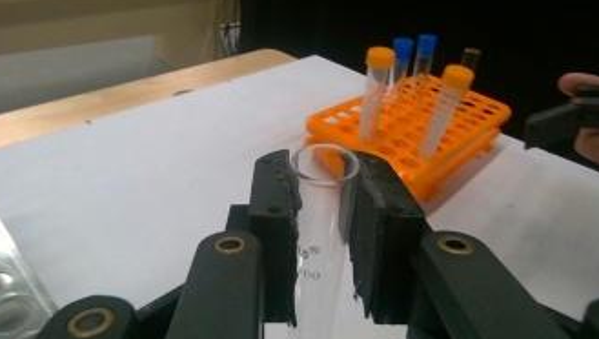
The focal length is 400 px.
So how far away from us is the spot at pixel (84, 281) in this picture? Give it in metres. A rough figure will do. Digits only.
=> 0.25
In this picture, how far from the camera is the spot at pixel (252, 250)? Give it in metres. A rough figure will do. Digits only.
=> 0.07
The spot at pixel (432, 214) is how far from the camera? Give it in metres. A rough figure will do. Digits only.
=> 0.37
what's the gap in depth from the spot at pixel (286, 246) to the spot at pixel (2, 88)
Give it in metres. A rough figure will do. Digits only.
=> 1.69
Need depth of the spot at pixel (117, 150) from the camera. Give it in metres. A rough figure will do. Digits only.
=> 0.37
